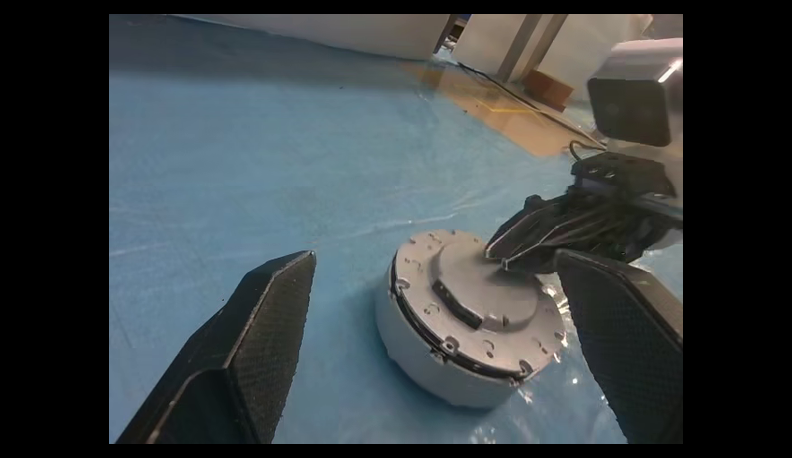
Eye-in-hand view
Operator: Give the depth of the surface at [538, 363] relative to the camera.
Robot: 154 mm
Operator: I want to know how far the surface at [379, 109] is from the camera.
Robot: 470 mm
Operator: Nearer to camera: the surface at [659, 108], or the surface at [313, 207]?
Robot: The surface at [659, 108]
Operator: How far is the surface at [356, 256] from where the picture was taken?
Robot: 226 mm
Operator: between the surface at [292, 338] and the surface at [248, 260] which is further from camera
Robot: The surface at [248, 260]
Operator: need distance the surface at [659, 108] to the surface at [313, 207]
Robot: 208 mm
